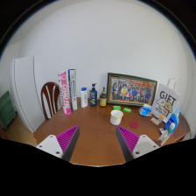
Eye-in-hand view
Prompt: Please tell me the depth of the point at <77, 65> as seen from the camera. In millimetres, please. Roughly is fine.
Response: 814 mm

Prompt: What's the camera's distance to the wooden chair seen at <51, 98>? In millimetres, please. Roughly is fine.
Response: 881 mm

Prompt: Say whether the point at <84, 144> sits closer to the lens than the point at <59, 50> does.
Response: Yes

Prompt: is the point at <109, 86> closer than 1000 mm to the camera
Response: Yes

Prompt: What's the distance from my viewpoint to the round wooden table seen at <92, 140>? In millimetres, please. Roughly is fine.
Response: 437 mm

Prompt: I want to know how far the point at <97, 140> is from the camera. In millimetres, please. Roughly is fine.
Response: 438 mm

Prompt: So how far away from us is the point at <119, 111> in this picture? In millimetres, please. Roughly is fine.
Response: 601 mm

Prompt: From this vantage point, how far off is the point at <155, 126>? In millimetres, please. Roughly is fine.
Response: 516 mm

